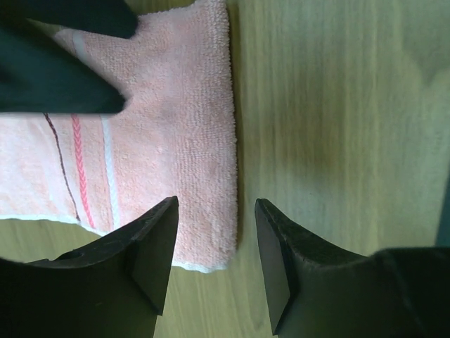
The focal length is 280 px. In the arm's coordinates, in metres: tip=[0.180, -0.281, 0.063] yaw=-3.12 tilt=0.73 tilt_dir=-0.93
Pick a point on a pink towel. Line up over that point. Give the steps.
Pink towel: pixel (169, 146)
Going straight down, the gripper lands at: (250, 177)
Gap right in the image ≈ -0.057 m
Gap up in the image ≈ 0.019 m
Image right, in the arm's axes = (cos(yaw), sin(yaw)) = (cos(-3.12), sin(-3.12)) = (-1.000, -0.022)
Image up, in the arm's axes = (-sin(yaw), cos(yaw)) = (0.022, -1.000)
Move = gap right × image right + gap up × image up = -0.057 × (-1.000, -0.022) + 0.019 × (0.022, -1.000) = (0.057, -0.018) m
Goal = tip + move = (0.180, -0.281) + (0.057, -0.018) = (0.237, -0.299) m
Length of the move = √(0.057² + (-0.018)²) = 0.060 m
Lined up before the move (within 0.02 m)? 0.060 ≥ 0.02, so no
